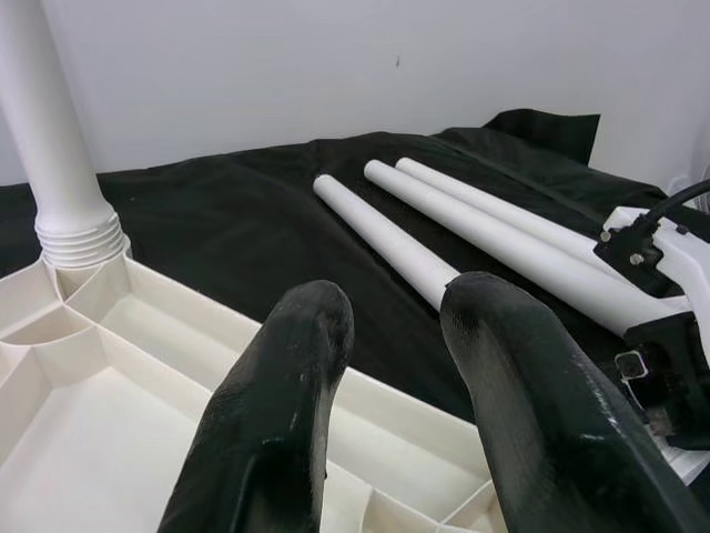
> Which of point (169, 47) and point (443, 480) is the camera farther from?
point (169, 47)
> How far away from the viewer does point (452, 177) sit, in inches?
23.1
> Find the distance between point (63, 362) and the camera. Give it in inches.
10.3
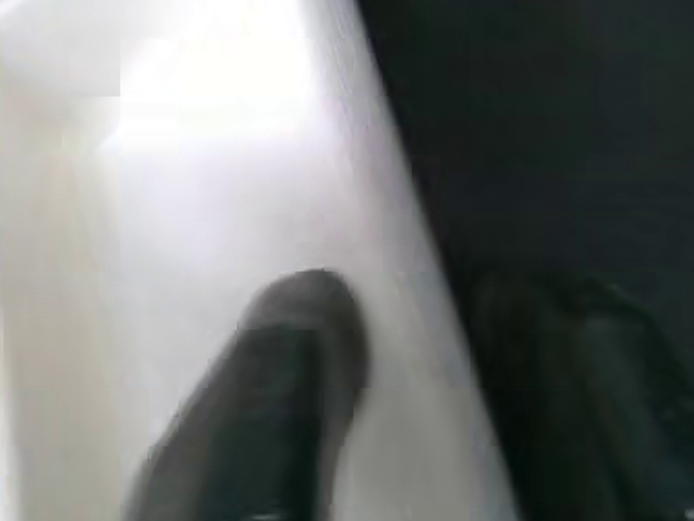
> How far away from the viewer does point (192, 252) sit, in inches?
4.8
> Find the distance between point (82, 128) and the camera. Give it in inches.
5.1
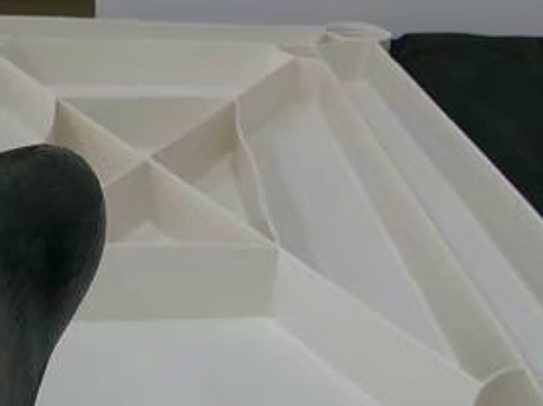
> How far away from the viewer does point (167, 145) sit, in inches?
15.5
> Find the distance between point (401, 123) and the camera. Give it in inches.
18.7
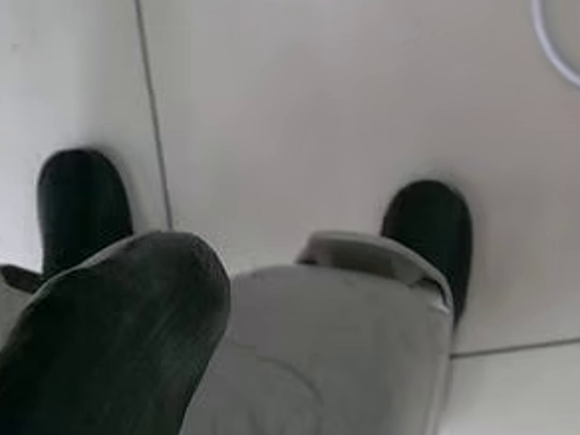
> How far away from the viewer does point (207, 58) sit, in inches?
25.0
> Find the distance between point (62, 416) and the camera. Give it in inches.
2.6
